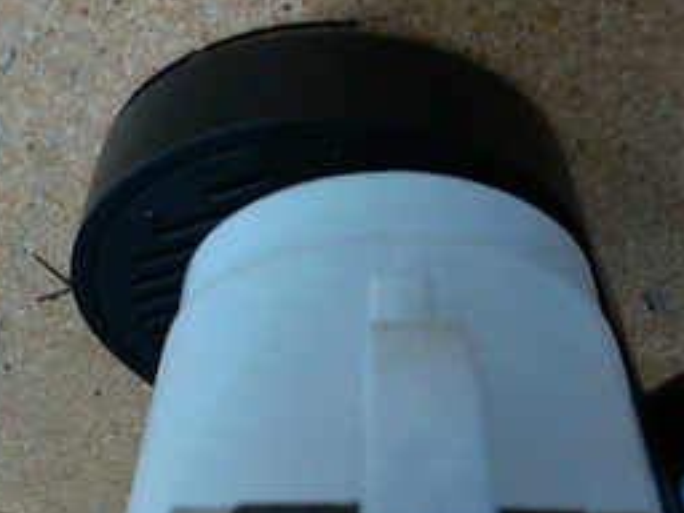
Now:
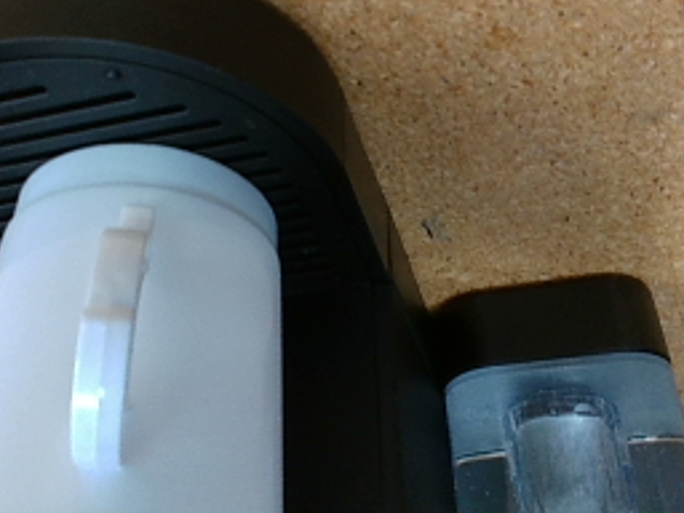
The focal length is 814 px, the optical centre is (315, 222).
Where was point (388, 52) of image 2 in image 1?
[615, 107]
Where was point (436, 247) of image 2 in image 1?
[659, 321]
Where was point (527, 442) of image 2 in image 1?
out of view
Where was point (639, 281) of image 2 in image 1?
out of view
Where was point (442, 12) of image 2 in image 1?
[679, 57]
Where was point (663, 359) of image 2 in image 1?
out of view
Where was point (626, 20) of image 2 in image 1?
out of view
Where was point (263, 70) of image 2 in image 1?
[495, 136]
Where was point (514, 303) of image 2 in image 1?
out of view
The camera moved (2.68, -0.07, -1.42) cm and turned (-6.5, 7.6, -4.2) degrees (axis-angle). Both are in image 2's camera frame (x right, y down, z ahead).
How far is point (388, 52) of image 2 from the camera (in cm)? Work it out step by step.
Same point in image 1: (615, 107)
Lens distortion: small
With the camera's turn undone = (615, 107) rotated by (6.5, -7.6, 4.2) degrees = (513, 36)
Shift in x = 513 − 388 = 125 px
Pixels from centre = 513 − 315 = 198 px
Depth = (focal length × move right − pixels from centre × move ahead) ÷ shift = (814 × 2.68 − 198 × (-1.42)) ÷ 125 = (2181.52 − (-281.16)) ÷ 125 = 2462.68 ÷ 125 = 19.7 cm
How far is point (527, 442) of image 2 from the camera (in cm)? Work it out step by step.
Same point in image 1: out of view, so can't triangulate
Depth by eye ≈ 27.6 cm
